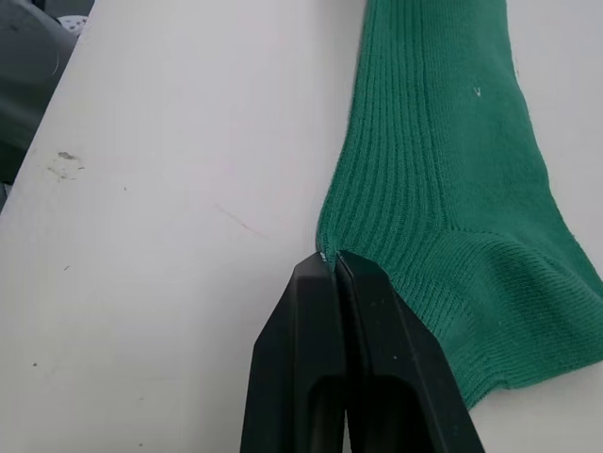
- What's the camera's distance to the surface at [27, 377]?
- about 8.5 centimetres
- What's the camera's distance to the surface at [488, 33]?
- about 14.6 centimetres
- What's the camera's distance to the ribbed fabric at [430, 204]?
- about 10.8 centimetres
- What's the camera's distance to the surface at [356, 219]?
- about 10.2 centimetres
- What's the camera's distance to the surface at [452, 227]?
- about 10.7 centimetres
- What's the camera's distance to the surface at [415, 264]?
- about 10.0 centimetres
